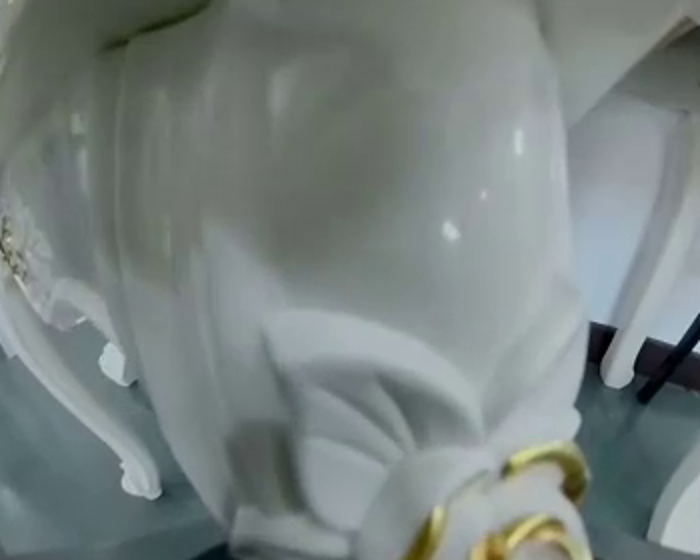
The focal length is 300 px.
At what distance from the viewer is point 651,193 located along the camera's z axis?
0.421 metres

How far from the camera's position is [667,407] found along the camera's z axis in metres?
0.392

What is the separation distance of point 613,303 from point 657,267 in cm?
15.0

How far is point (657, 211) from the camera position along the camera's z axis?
1.352 feet

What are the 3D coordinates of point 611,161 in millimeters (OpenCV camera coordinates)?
(469, -252, 444)

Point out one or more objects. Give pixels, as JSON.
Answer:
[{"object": "white carved stool leg", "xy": [353, 297]}]

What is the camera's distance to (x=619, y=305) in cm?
50.4

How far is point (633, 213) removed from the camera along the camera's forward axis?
0.449 m

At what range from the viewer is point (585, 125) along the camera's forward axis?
0.446m

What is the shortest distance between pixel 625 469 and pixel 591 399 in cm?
16.4

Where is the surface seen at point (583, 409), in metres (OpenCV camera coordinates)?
(0.448, 0.231, 0.438)

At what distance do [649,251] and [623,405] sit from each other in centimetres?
31.7

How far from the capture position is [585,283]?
1.735 feet

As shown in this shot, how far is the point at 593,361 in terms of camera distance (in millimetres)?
542
